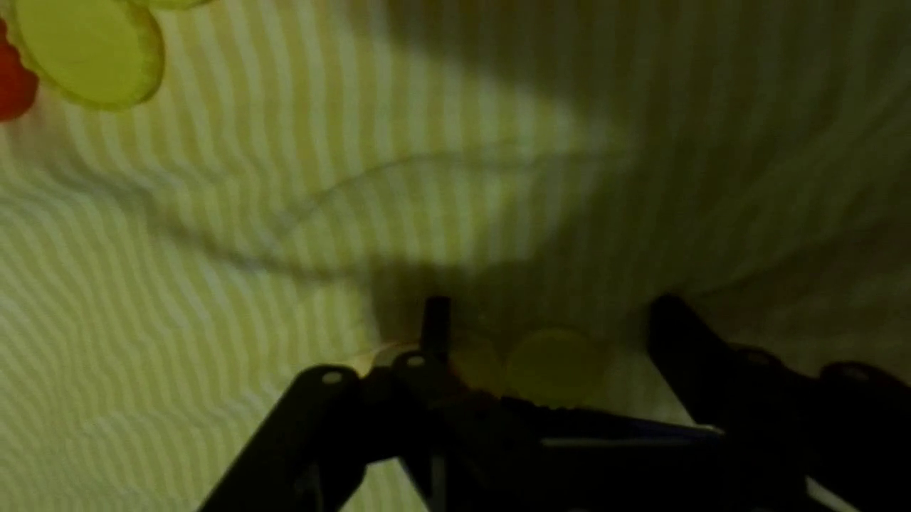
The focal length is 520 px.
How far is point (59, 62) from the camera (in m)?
0.124
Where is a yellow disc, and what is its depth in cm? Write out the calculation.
Pixel: (87, 40)
Edge pixels: (23, 54), (162, 54)
Span in pixels = 162 − 23 = 139 px
Physical span ≈ 3.3 cm
Depth = focal length × physical span / span in pixels = 520 × 3.3 / 139 = 12.3 cm
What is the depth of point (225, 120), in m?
0.132
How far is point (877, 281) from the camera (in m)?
0.131
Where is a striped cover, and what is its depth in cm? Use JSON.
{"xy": [549, 158], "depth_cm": 12.7}
